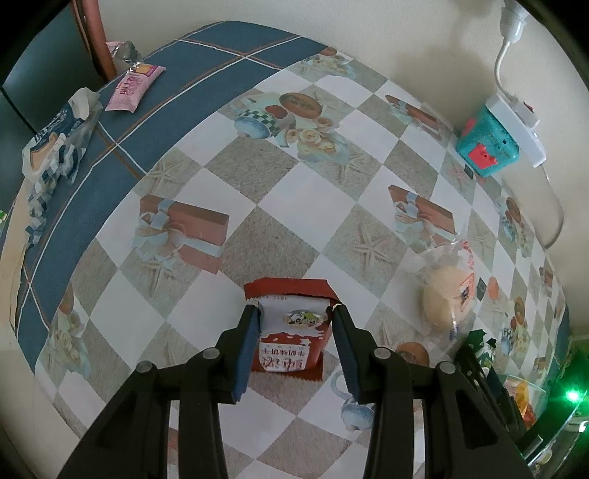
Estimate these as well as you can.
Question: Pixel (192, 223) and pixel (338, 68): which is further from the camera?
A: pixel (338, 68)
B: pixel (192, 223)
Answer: A

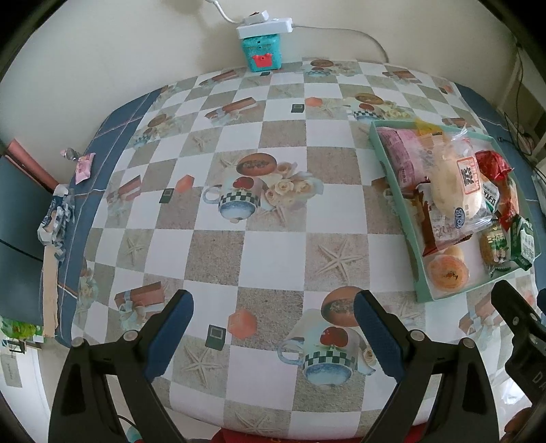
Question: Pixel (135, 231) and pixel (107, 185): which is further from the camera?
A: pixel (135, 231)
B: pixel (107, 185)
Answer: B

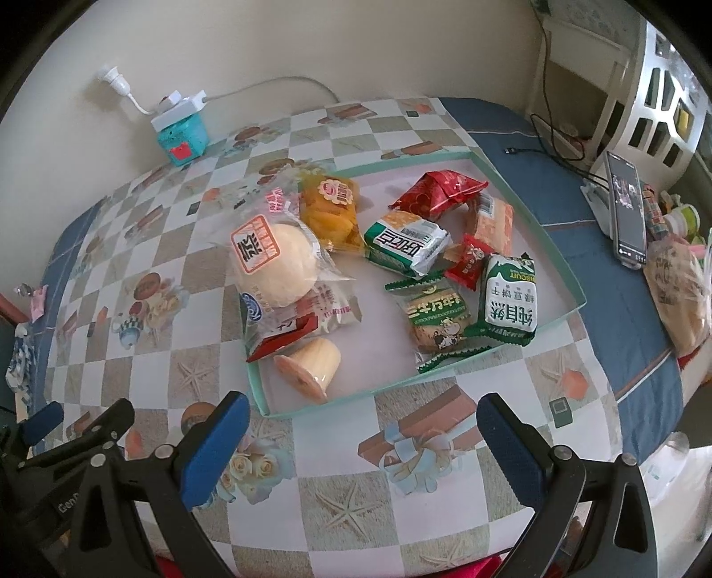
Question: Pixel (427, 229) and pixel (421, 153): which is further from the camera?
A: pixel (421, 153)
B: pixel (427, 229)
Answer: A

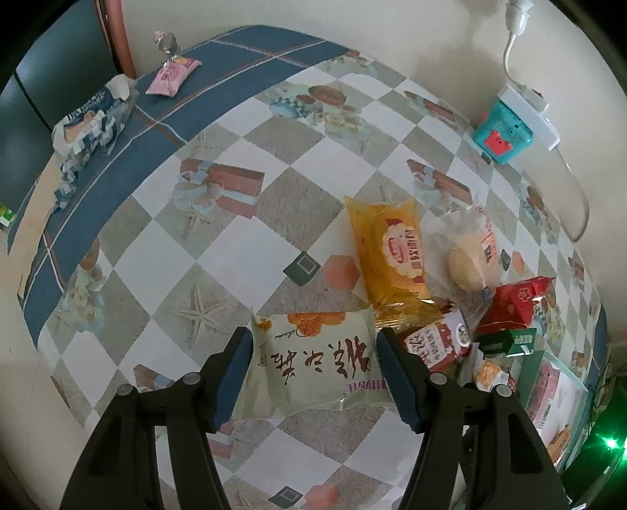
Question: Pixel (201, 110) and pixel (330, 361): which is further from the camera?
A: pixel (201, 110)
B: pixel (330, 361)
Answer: A

